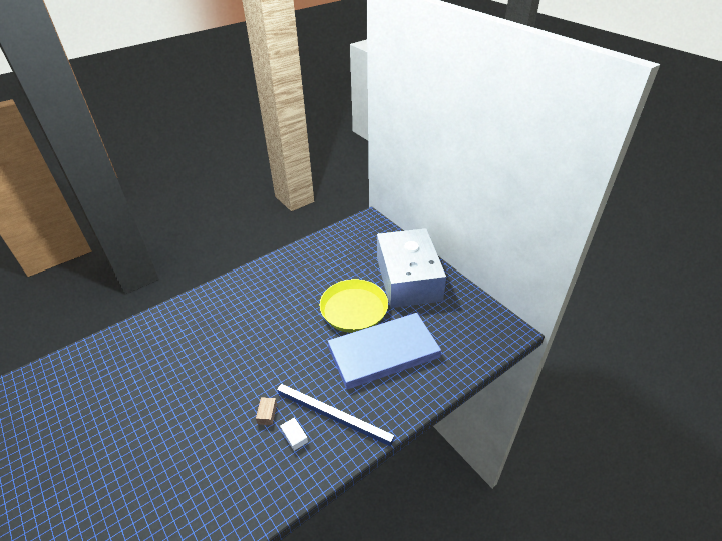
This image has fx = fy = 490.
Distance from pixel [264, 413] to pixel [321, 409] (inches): 3.8in
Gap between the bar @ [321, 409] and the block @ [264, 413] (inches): 0.7in
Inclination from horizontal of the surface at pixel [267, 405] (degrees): 1 deg
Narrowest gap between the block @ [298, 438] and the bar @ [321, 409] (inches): 1.3in
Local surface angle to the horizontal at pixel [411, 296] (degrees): 90 deg
